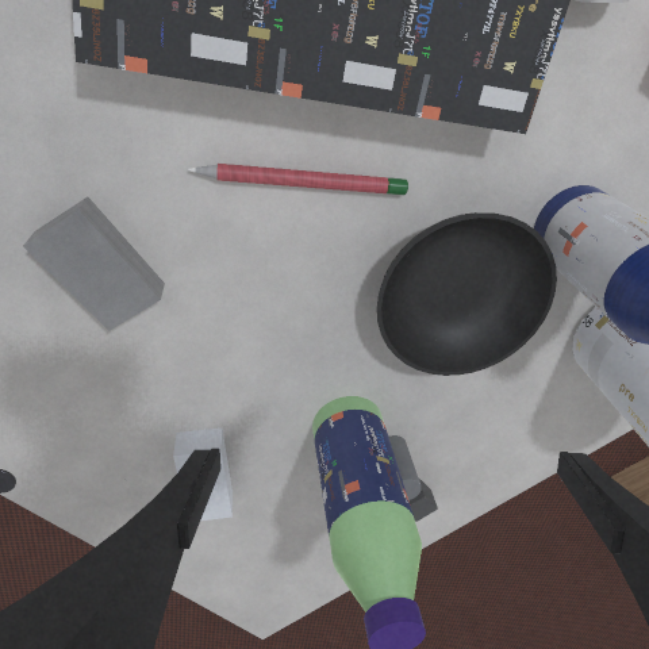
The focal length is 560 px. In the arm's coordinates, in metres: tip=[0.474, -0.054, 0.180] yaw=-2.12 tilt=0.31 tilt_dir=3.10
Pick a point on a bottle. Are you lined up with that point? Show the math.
Bottle: pixel (648, 280)
Going straight down, the gripper lands at: (298, 158)
Offset right in the image: about 0.156 m
Offset up in the image: about -0.035 m
Image right, in the arm's axes = (cos(yaw), sin(yaw)) = (cos(-2.12), sin(-2.12)) = (-0.522, -0.853)
Image up, in the arm's axes = (-sin(yaw), cos(yaw)) = (0.853, -0.522)
Move = offset right * image right + offset up * image up = 0.156 * (-0.522, -0.853) + (-0.035) * (0.853, -0.522) = (-0.111, -0.115) m
Goal = tip + move = (0.474, -0.054) + (-0.111, -0.115) = (0.363, -0.169) m
Length of the move = sqrt((-0.111)^2 + (-0.115)^2) = 0.160 m
Lined up (within 0.02 m)? 0.160 >= 0.02, so no
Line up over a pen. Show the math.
Pen: pixel (303, 179)
Going straight down, the gripper lands at: (298, 158)
Offset right in the image: about 0.002 m
Offset up in the image: about -0.008 m
Image right, in the arm's axes = (cos(yaw), sin(yaw)) = (cos(-2.12), sin(-2.12)) = (-0.522, -0.853)
Image up, in the arm's axes = (-sin(yaw), cos(yaw)) = (0.853, -0.522)
Move = offset right * image right + offset up * image up = 0.002 * (-0.522, -0.853) + (-0.008) * (0.853, -0.522) = (-0.008, 0.002) m
Goal = tip + move = (0.474, -0.054) + (-0.008, 0.002) = (0.466, -0.052) m
Length of the move = sqrt((-0.008)^2 + 0.002^2) = 0.008 m
Lined up already (within 0.02 m)? 0.008 < 0.02, so yes
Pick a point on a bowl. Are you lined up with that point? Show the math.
Bowl: pixel (465, 294)
Going straight down, the gripper lands at: (298, 158)
Offset right in the image: about 0.107 m
Offset up in the image: about -0.093 m
Image right, in the arm's axes = (cos(yaw), sin(yaw)) = (cos(-2.12), sin(-2.12)) = (-0.522, -0.853)
Image up, in the arm's axes = (-sin(yaw), cos(yaw)) = (0.853, -0.522)
Move = offset right * image right + offset up * image up = 0.107 * (-0.522, -0.853) + (-0.093) * (0.853, -0.522) = (-0.135, -0.043) m
Goal = tip + move = (0.474, -0.054) + (-0.135, -0.043) = (0.339, -0.097) m
Length of the move = sqrt((-0.135)^2 + (-0.043)^2) = 0.142 m
Lined up (within 0.02 m)? 0.142 >= 0.02, so no
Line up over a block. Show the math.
Block: pixel (96, 264)
Going straight down, the gripper lands at: (298, 158)
Offset right in the image: about -0.115 m
Offset up in the image: about -0.048 m
Image right, in the arm's axes = (cos(yaw), sin(yaw)) = (cos(-2.12), sin(-2.12)) = (-0.522, -0.853)
Image up, in the arm's axes = (-sin(yaw), cos(yaw)) = (0.853, -0.522)
Move = offset right * image right + offset up * image up = -0.115 * (-0.522, -0.853) + (-0.048) * (0.853, -0.522) = (0.019, 0.123) m
Goal = tip + move = (0.474, -0.054) + (0.019, 0.123) = (0.493, 0.069) m
Length of the move = sqrt(0.019^2 + 0.123^2) = 0.124 m
Lined up already (within 0.02 m)? 0.124 >= 0.02, so no
